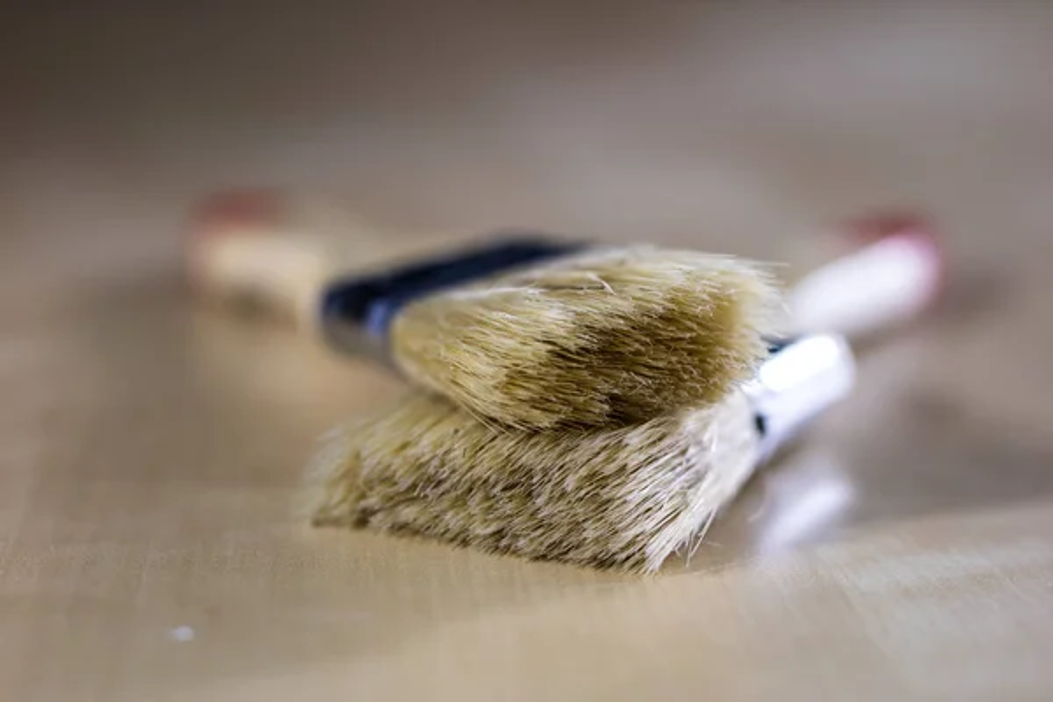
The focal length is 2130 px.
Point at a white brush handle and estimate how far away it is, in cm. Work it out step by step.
Position in the image: (871, 286)
Endpoints: (792, 322), (941, 253)
Size in the image = sqrt((941 - 792)**2 + (322 - 253)**2) = 164 px
Actual size ~ 3.0 cm
Depth = focal length * actual size / size in the image = 2130 * 3.0 / 164 = 39.0 cm
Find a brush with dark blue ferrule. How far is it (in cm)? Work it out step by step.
Position in the image: (560, 330)
Endpoints: (322, 323), (767, 330)
Size in the image = sqrt((767 - 322)**2 + (330 - 323)**2) = 445 px
Actual size ~ 6.3 cm
Depth = focal length * actual size / size in the image = 2130 * 6.3 / 445 = 30.2 cm
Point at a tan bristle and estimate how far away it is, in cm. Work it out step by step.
Position in the image: (539, 483)
Endpoints: (311, 479), (743, 479)
Size in the image = 743 - 311 = 432 px
Actual size ~ 6.1 cm
Depth = focal length * actual size / size in the image = 2130 * 6.1 / 432 = 30.1 cm
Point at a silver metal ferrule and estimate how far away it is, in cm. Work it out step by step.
Position in the image: (799, 385)
Endpoints: (760, 429), (843, 337)
Size in the image = sqrt((843 - 760)**2 + (429 - 337)**2) = 124 px
Actual size ~ 1.9 cm
Depth = focal length * actual size / size in the image = 2130 * 1.9 / 124 = 32.6 cm
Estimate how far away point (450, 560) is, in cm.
30.2
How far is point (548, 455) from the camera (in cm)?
29.8
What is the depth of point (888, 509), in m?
0.319
